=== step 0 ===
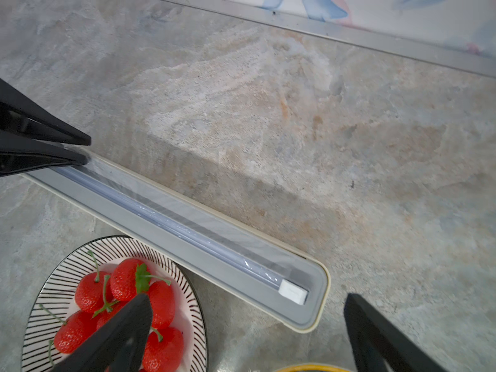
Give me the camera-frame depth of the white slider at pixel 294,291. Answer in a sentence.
Looking through the camera, the white slider at pixel 294,291 is about 16.1 cm away.
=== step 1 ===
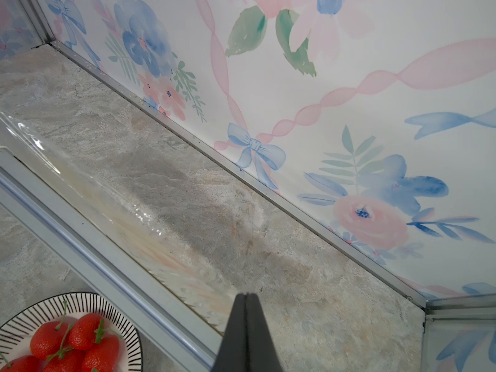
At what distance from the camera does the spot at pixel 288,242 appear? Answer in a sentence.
The distance from the camera to the spot at pixel 288,242 is 43.9 cm.
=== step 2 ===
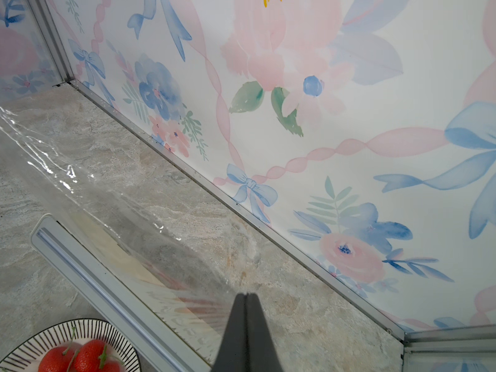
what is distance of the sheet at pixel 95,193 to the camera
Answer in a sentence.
Along the camera's viewing axis, the sheet at pixel 95,193 is 47.8 cm out.
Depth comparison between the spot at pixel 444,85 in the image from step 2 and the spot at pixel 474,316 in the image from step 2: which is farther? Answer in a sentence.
Measured from the camera, the farther of the spot at pixel 444,85 in the image from step 2 and the spot at pixel 474,316 in the image from step 2 is the spot at pixel 474,316 in the image from step 2.
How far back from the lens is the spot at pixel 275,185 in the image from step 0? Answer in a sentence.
From where the picture was taken, the spot at pixel 275,185 in the image from step 0 is about 24.7 cm away.
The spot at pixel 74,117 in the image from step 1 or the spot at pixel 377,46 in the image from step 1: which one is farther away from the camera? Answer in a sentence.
Between the spot at pixel 74,117 in the image from step 1 and the spot at pixel 377,46 in the image from step 1, the one lying at greater depth is the spot at pixel 74,117 in the image from step 1.
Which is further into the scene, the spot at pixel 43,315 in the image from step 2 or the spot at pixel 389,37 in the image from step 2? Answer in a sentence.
From the camera's viewpoint, the farther of the spot at pixel 43,315 in the image from step 2 and the spot at pixel 389,37 in the image from step 2 is the spot at pixel 43,315 in the image from step 2.
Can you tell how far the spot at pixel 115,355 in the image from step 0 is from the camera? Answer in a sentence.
The scene depth at the spot at pixel 115,355 in the image from step 0 is 7.3 cm.
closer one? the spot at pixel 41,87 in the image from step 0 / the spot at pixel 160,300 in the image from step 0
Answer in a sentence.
Between the spot at pixel 41,87 in the image from step 0 and the spot at pixel 160,300 in the image from step 0, the one that comes first in depth is the spot at pixel 160,300 in the image from step 0.
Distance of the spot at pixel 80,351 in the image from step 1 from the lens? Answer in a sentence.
The spot at pixel 80,351 in the image from step 1 lies at roughly 27.6 cm from the camera.
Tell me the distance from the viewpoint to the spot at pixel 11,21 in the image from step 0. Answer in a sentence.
The distance between the lens and the spot at pixel 11,21 in the image from step 0 is 37.5 cm.
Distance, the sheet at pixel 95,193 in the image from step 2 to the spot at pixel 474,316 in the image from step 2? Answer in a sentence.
The spot at pixel 474,316 in the image from step 2 lies at a distance from the sheet at pixel 95,193 in the image from step 2 of about 79.6 cm.
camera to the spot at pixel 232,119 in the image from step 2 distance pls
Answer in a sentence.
In camera coordinates, the spot at pixel 232,119 in the image from step 2 has a depth of 43.1 cm.
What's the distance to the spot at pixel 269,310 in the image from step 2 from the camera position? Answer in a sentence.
From the lens, the spot at pixel 269,310 in the image from step 2 is about 43.6 cm away.
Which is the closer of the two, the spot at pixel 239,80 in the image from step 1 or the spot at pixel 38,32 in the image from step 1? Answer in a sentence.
Between the spot at pixel 239,80 in the image from step 1 and the spot at pixel 38,32 in the image from step 1, the one that comes first in depth is the spot at pixel 239,80 in the image from step 1.
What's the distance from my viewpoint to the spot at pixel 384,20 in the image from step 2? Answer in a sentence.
From the look of it, the spot at pixel 384,20 in the image from step 2 is 23.2 cm from the camera.
